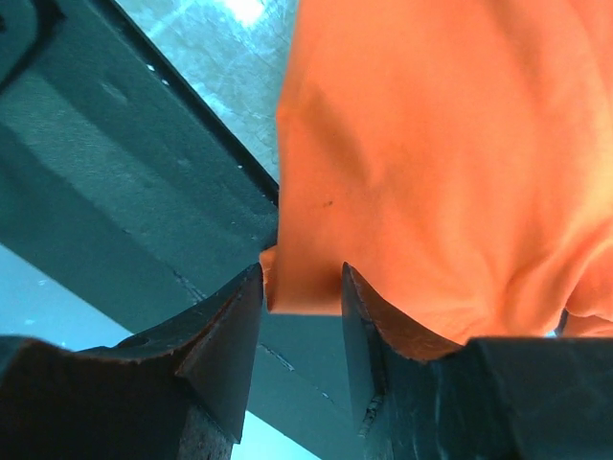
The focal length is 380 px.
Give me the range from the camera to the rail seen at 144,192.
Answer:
~0.157 metres
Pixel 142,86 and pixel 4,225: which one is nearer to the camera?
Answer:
pixel 142,86
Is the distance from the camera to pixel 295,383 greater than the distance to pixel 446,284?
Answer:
yep
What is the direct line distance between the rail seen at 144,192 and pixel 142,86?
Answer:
~0.043 metres
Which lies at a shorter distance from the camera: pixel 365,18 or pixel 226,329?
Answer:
pixel 226,329
